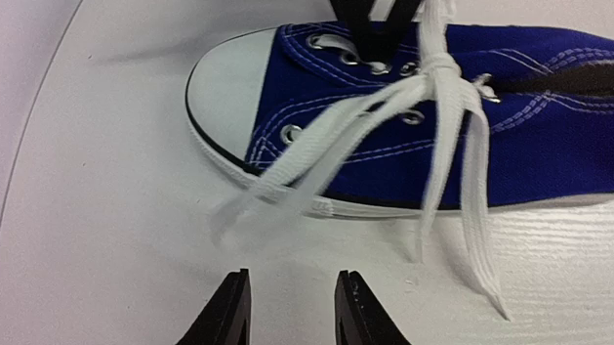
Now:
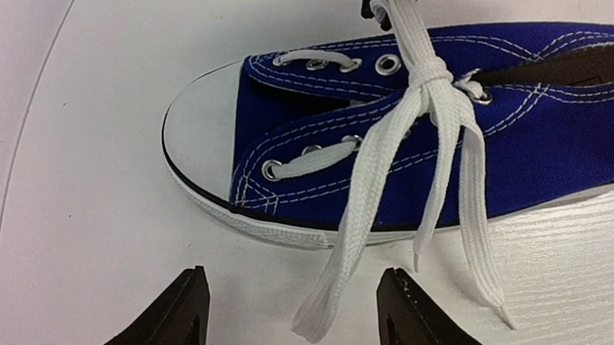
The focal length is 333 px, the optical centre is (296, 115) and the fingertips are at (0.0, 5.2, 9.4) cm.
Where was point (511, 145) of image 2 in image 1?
[516, 142]
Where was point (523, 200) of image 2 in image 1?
[523, 196]
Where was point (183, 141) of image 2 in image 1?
[206, 98]
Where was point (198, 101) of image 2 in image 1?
[227, 61]
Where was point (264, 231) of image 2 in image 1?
[273, 193]
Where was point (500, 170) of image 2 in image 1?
[502, 164]
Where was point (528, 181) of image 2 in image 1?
[530, 178]
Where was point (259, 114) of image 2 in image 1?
[286, 81]
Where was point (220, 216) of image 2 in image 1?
[232, 174]
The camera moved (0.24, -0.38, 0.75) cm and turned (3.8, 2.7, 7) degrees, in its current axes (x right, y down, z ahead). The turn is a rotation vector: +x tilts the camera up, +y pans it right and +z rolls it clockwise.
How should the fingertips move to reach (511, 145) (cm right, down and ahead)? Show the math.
Match in image 1: (516, 142)
Lens distortion: too large to triangulate
Estimated depth ~ 10.3 cm
Right of the camera ~ 7.8 cm
Down from the camera ~ 1.1 cm
From the fingertips = (right, down, depth) - fingertips = (7.8, 1.1, 10.3) - (0.0, 5.2, 9.4) = (7.8, -4.1, 0.9) cm
Between the fingers? no
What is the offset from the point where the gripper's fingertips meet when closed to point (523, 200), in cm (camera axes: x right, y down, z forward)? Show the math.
Match in image 1: (523, 196)
Lens distortion: too large to triangulate
Estimated depth ~ 10.0 cm
Right of the camera ~ 8.3 cm
Down from the camera ~ 3.1 cm
From the fingertips = (right, down, depth) - fingertips = (8.3, 3.1, 10.0) - (0.0, 5.2, 9.4) = (8.3, -2.1, 0.6) cm
Between the fingers? no
